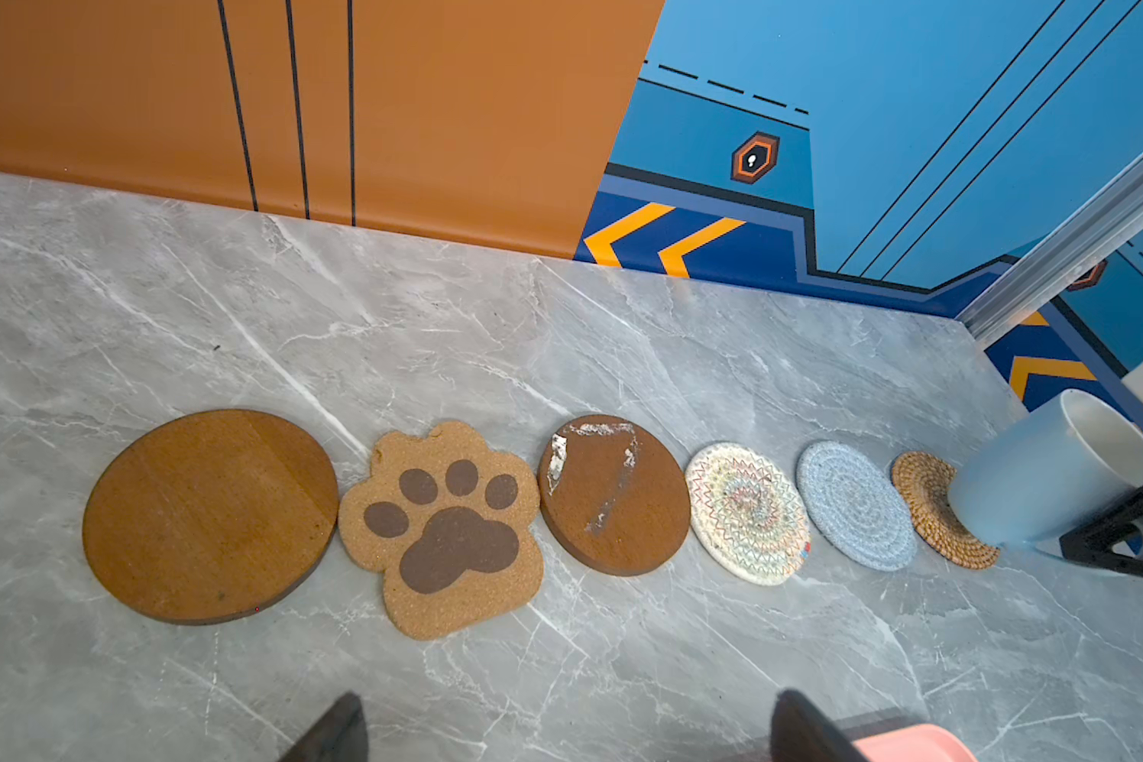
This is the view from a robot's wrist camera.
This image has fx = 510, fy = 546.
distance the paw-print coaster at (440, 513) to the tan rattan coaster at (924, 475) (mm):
434
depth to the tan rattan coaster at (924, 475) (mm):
470
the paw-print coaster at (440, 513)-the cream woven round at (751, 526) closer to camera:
paw-print coaster
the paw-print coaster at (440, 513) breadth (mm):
112
